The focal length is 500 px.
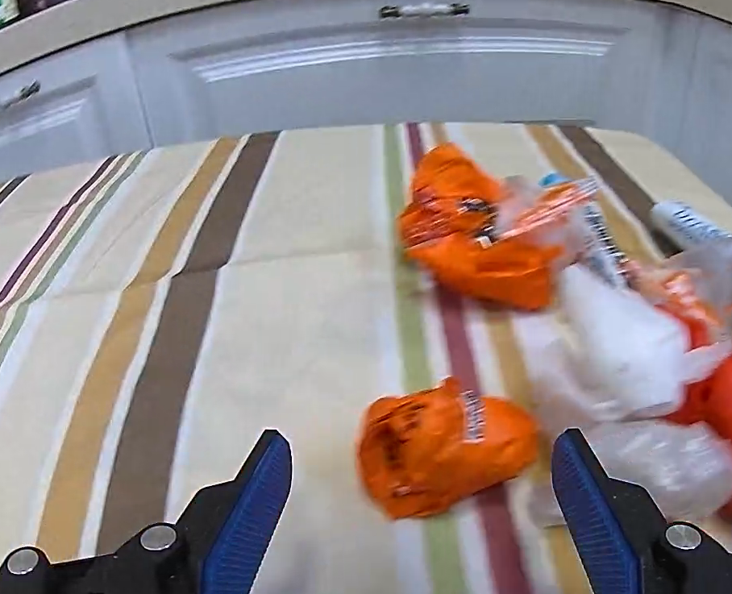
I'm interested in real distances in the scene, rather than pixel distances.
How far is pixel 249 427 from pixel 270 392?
0.020 m

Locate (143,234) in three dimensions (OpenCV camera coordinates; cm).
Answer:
(-15.7, -4.4, 32.3)

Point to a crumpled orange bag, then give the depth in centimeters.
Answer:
[445,452], 14.2 centimeters

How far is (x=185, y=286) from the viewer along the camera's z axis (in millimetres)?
270

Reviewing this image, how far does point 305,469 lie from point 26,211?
1.312ft

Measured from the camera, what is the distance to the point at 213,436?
192 millimetres

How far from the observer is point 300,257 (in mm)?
280

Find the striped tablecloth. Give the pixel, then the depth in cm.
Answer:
[98,319], 25.6 cm

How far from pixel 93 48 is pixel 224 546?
0.673 m

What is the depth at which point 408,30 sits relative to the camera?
0.595m

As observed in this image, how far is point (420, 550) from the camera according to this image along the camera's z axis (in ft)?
0.489

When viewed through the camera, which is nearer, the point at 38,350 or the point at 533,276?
the point at 533,276

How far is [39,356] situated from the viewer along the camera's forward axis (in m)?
0.236

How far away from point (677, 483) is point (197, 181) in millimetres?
376

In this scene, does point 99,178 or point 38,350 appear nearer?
point 38,350

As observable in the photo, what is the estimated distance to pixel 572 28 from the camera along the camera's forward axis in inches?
23.98

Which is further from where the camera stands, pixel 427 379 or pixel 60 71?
pixel 60 71

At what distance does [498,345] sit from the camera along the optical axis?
21.7cm

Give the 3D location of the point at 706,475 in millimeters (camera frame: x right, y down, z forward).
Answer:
(94, 50, 109)
